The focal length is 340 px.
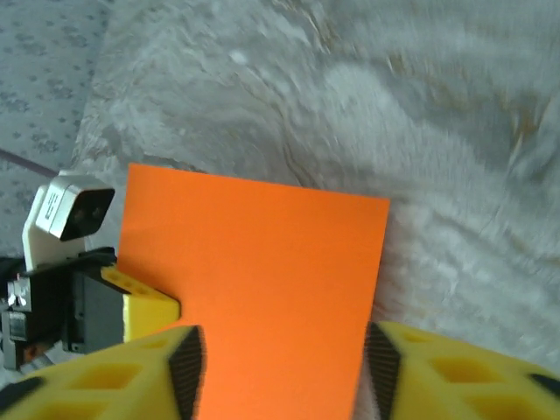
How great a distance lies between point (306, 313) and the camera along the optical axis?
0.224 m

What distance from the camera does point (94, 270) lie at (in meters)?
0.250

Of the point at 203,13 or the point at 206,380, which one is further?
the point at 203,13

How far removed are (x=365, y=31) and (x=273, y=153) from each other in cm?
13.0

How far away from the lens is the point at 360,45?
0.940 ft

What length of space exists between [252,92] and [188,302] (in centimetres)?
22.5

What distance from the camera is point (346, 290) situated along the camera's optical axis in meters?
0.216

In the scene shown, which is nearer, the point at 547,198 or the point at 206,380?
the point at 547,198

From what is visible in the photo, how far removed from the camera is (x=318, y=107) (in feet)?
0.989

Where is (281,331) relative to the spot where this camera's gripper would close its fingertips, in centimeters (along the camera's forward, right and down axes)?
(13.6, -0.1, 4.6)

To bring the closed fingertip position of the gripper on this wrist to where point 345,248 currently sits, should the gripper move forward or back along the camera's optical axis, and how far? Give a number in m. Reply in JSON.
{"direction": "forward", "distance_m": 0.124}

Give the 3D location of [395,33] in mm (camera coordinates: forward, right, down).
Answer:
(267, 90, -139)

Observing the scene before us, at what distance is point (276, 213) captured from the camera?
23.0cm

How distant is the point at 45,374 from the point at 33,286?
19.2 cm

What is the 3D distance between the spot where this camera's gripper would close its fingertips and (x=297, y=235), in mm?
134

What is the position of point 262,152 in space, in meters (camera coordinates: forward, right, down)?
(0.332, -0.018, -0.056)

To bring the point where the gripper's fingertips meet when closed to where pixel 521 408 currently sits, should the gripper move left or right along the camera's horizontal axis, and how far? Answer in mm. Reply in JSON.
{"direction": "right", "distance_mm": 39}

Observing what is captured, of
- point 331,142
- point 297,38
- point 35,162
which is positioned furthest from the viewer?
point 35,162

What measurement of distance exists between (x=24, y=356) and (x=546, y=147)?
35.0 cm

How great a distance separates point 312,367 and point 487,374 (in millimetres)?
175

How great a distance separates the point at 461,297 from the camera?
0.666 ft

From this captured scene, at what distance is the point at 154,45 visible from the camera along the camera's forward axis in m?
0.531

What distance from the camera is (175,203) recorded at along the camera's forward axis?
251 millimetres

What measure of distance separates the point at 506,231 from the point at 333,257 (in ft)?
0.331

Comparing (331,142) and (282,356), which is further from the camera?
(331,142)

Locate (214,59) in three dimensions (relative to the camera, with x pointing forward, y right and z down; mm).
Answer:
(417, -81, -185)

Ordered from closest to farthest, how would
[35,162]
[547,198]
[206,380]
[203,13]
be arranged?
[547,198]
[206,380]
[203,13]
[35,162]
